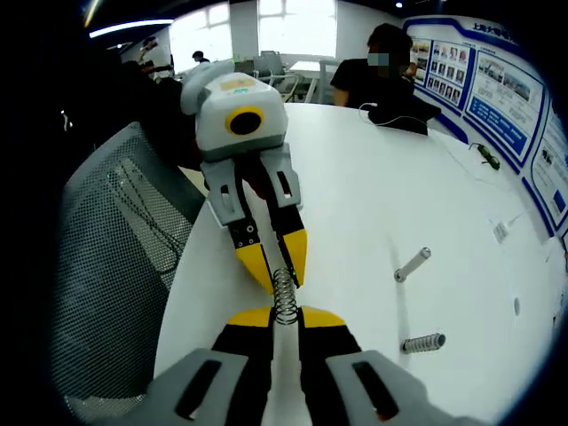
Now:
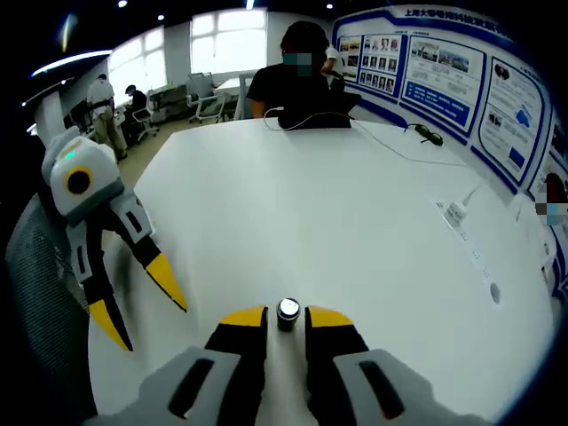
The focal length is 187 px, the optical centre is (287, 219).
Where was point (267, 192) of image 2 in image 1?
[373, 176]
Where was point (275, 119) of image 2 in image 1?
[366, 112]
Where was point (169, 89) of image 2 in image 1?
[236, 62]
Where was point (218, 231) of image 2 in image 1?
[338, 198]
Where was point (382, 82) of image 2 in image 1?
[449, 91]
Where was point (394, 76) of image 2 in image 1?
[461, 88]
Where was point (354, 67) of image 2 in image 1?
[423, 70]
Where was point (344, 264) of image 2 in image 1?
[428, 244]
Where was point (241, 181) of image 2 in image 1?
[350, 162]
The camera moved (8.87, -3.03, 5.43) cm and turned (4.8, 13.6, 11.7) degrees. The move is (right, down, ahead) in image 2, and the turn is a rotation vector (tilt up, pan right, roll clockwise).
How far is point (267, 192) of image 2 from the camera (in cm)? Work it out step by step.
Same point in image 1: (373, 176)
Lens distortion: too large to triangulate
Depth: about 27.3 cm
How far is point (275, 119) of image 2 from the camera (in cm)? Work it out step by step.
Same point in image 1: (366, 112)
Lens distortion: too large to triangulate
Depth: about 53.6 cm
